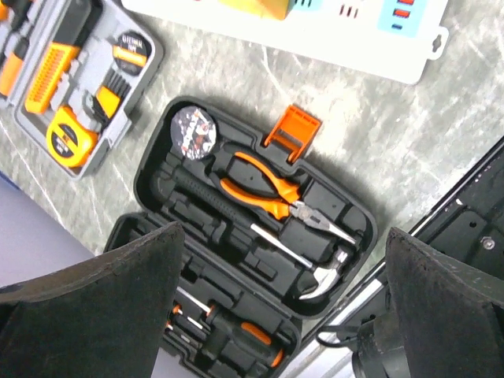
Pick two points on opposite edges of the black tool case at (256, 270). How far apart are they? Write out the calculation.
Actual span ~ 24.9 cm
Opposite edges: (134, 190), (323, 314)
Span in pixels = sqrt((323 - 134)**2 + (314 - 190)**2) = 226 px
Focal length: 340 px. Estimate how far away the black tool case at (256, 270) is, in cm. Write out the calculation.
Distance from the camera = focal length * actual span / span in pixels = 340 * 24.9 / 226 = 37.5 cm
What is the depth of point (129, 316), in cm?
10.0
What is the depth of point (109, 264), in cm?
9.4
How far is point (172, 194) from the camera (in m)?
0.384
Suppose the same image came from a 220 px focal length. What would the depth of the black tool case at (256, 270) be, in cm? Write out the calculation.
Distance from the camera = focal length * actual span / span in pixels = 220 * 24.9 / 226 = 24.2 cm
